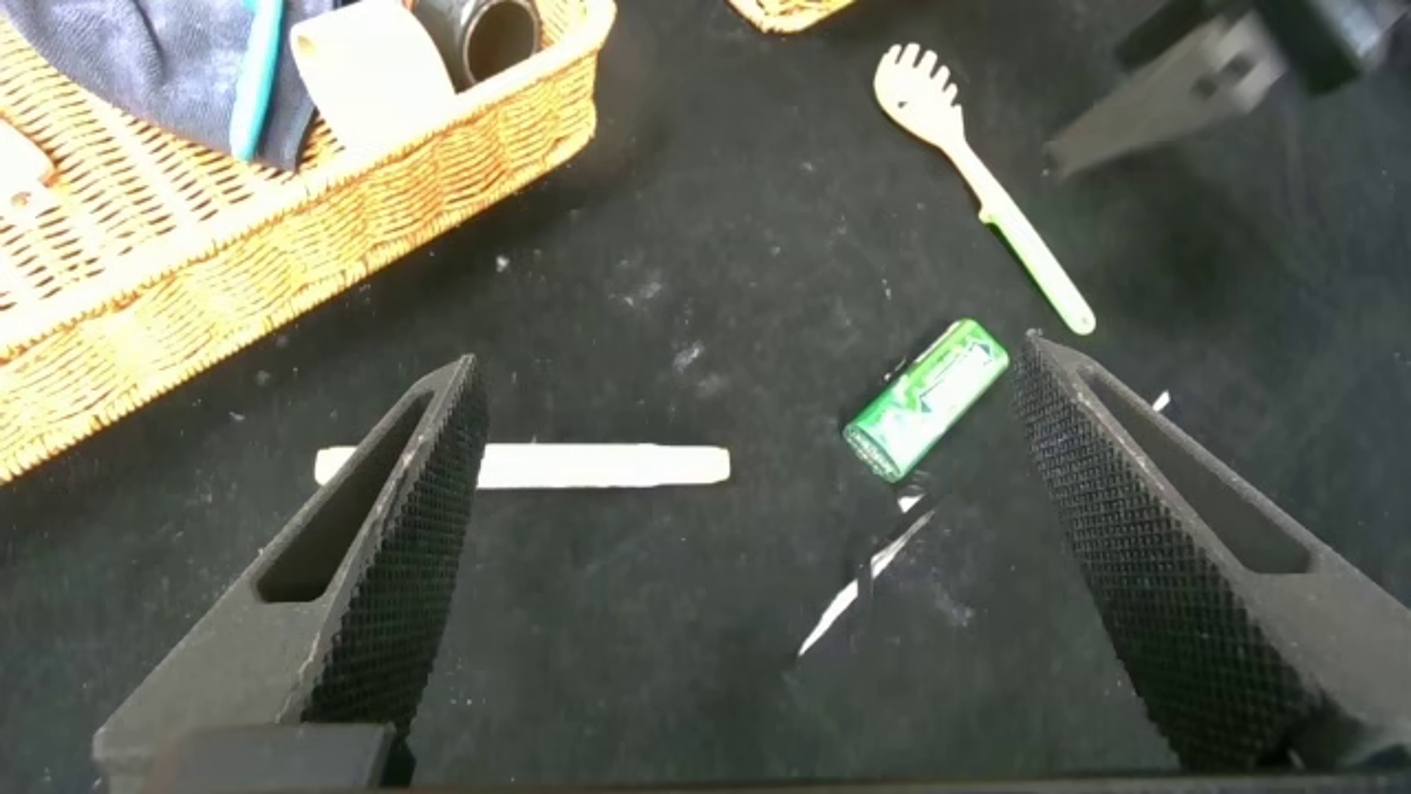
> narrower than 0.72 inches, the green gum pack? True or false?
False.
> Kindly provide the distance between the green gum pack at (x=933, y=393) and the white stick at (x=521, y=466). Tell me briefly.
6.9 inches or so.
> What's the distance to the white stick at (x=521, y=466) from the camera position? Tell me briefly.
Estimated at 10.6 inches.
